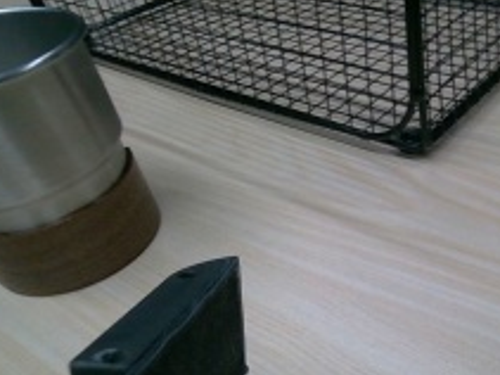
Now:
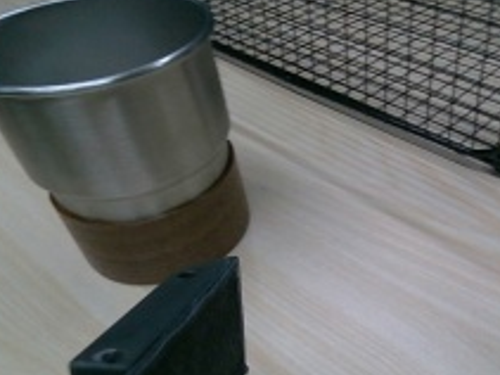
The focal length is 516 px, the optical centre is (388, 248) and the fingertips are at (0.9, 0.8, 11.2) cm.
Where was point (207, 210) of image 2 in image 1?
[107, 213]
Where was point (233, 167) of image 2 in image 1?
[132, 170]
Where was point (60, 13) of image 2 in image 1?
out of view
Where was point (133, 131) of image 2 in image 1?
[13, 137]
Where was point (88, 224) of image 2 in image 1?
out of view
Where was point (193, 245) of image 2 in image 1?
[96, 250]
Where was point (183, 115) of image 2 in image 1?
[63, 116]
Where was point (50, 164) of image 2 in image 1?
out of view
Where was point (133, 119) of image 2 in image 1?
[10, 124]
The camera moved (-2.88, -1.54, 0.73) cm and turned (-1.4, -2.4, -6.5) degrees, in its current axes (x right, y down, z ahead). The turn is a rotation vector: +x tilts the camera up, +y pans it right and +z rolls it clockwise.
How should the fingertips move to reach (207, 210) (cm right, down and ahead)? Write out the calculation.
In image 1: (107, 213)
Lens distortion: small
With the camera's turn undone = (107, 213) rotated by (1.4, 2.4, 6.5) degrees = (140, 171)
Shift in x = 140 - 207 = -67 px
Pixels from centre = 140 - 388 = -248 px
Depth = (focal length × move right - pixels from centre × move ahead) / shift = (516 × (-2.88) - (-248) × 0.73) / (-67) = (-1486.08 - (-181.04)) / (-67) = -1305.04 / (-67) = 19.5 cm
Right of the camera = (x - centre x) × depth / focal length = (207 - 388) × 19.5 / 516 = -6.8 cm
Down from the camera = (y - centre y) × depth / focal length = (210 - 248) × 19.5 / 516 = -1.4 cm
From the fingertips = (right, down, depth) - fingertips = (-6.8, -1.4, 19.5) - (0.9, 0.8, 11.2) = (-7.7, -2.2, 8.3) cm
If I closed now, would that point be between the fingertips? no
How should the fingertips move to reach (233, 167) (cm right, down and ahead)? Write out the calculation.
In image 1: (132, 170)
Lens distortion: small
With the camera's turn undone = (132, 170) rotated by (1.4, 2.4, 6.5) degrees = (168, 132)
Shift in x = 168 - 233 = -65 px
Pixels from centre = 168 - 388 = -220 px
Depth = (focal length × move right - pixels from centre × move ahead) / shift = (516 × (-2.88) - (-220) × 0.73) / (-65) = (-1486.08 - (-160.6)) / (-65) = -1325.48 / (-65) = 20.4 cm
Right of the camera = (x - centre x) × depth / focal length = (233 - 388) × 20.4 / 516 = -6.1 cm
Down from the camera = (y - centre y) × depth / focal length = (167 - 248) × 20.4 / 516 = -3.2 cm
From the fingertips = (right, down, depth) - fingertips = (-6.1, -3.2, 20.4) - (0.9, 0.8, 11.2) = (-7.0, -4.0, 9.2) cm
If I closed now, would that point be between the fingertips? no
